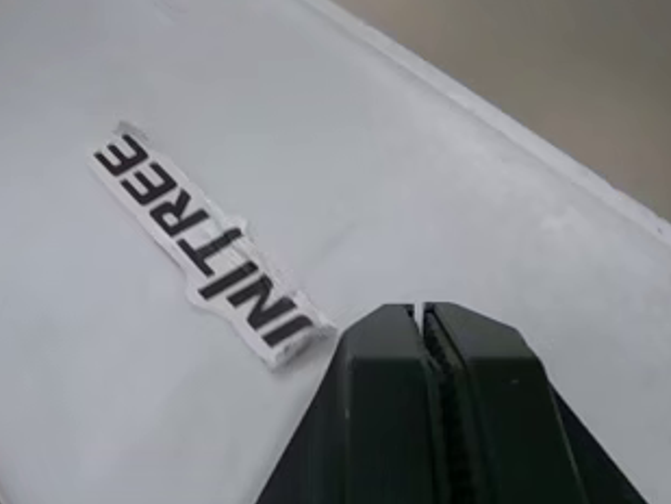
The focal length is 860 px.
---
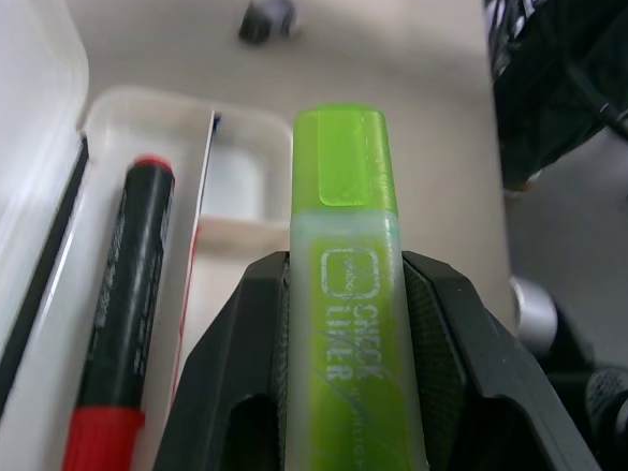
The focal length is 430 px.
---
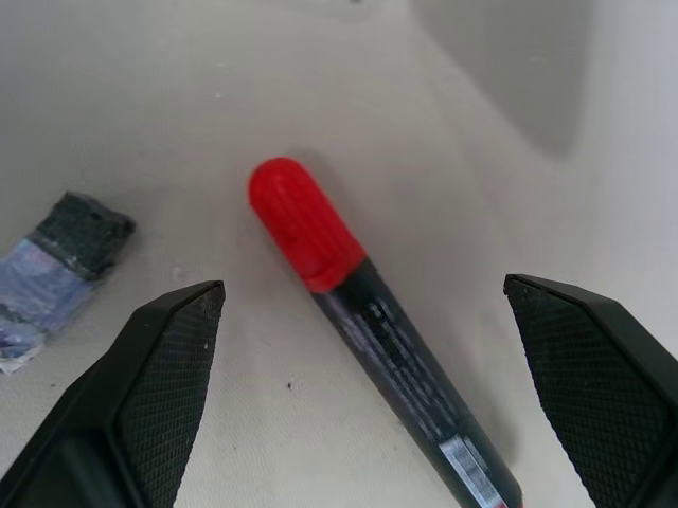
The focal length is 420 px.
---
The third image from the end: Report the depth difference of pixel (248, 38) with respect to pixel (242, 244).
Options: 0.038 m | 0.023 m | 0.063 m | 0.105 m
0.023 m
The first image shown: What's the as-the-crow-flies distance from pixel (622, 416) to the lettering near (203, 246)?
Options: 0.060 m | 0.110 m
0.060 m
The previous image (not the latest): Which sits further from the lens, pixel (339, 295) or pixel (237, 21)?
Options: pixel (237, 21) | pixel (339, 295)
pixel (237, 21)
